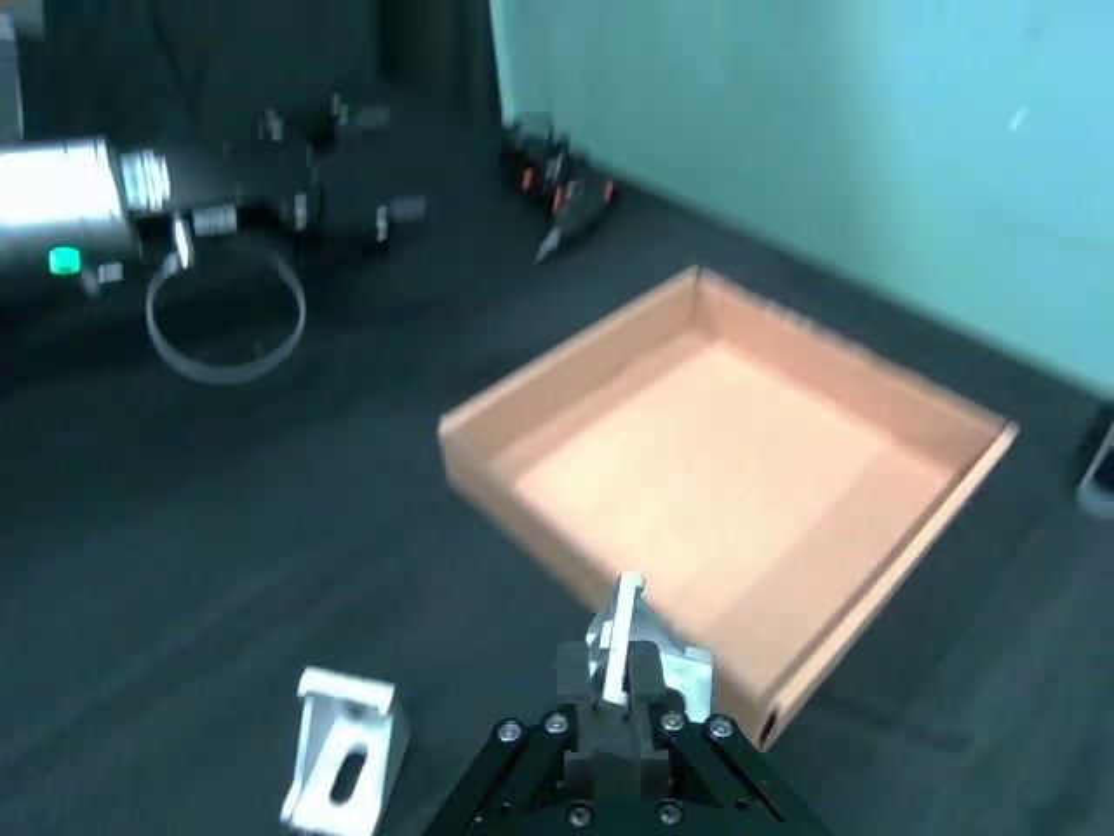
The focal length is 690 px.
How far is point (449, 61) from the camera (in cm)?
99.2
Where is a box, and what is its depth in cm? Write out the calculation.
Position in the image: (709, 444)
Edges: (579, 336), (892, 591)
Span in pixels = √((892 − 579)² + (591 − 336)²) = 404 px
True span ≈ 20.3 cm
Depth = focal length × true span / span in pixels = 690 × 20.3 / 404 = 34.7 cm
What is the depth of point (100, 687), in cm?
28.6
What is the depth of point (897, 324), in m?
0.460
